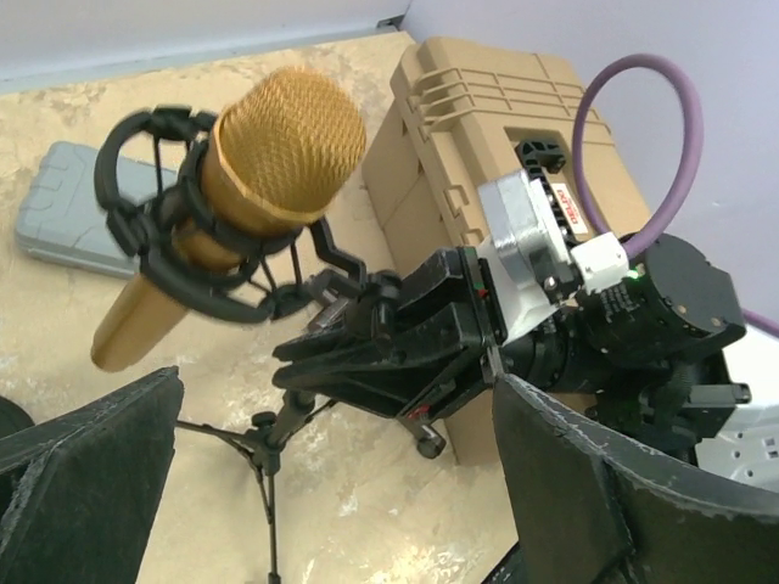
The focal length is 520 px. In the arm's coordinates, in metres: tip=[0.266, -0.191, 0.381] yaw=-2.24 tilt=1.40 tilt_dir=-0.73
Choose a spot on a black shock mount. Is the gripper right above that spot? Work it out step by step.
Black shock mount: at (158, 207)
Spot straight below the gripper: (200, 533)
Gap right in the picture ≈ -0.061 m
Gap up in the picture ≈ 0.065 m
Picture right, in the arm's axes = (cos(yaw), sin(yaw)) = (cos(-2.24), sin(-2.24)) = (-0.620, -0.784)
Picture up, in the arm's axes = (-sin(yaw), cos(yaw)) = (0.784, -0.620)
Move = gap right · picture right + gap up · picture up = -0.061 · (-0.620, -0.784) + 0.065 · (0.784, -0.620) = (0.089, 0.008) m
Goal = tip + move = (0.266, -0.191) + (0.089, 0.008) = (0.355, -0.183) m
Length of the move = √(0.089² + 0.008²) = 0.089 m
Lined up (within 0.02 m)? 0.089 ≥ 0.02, so no
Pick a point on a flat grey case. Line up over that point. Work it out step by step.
Flat grey case: at (74, 219)
Spot straight below the gripper: (200, 533)
Gap right in the picture ≈ -0.159 m
Gap up in the picture ≈ 0.251 m
Picture right, in the arm's axes = (cos(yaw), sin(yaw)) = (cos(-2.24), sin(-2.24)) = (-0.620, -0.784)
Picture up, in the arm's axes = (-sin(yaw), cos(yaw)) = (0.784, -0.620)
Move = gap right · picture right + gap up · picture up = -0.159 · (-0.620, -0.784) + 0.251 · (0.784, -0.620) = (0.295, -0.031) m
Goal = tip + move = (0.266, -0.191) + (0.295, -0.031) = (0.561, -0.222) m
Length of the move = √(0.295² + (-0.031)²) = 0.297 m
Lined up before the move (within 0.02 m)? 0.297 ≥ 0.02, so no
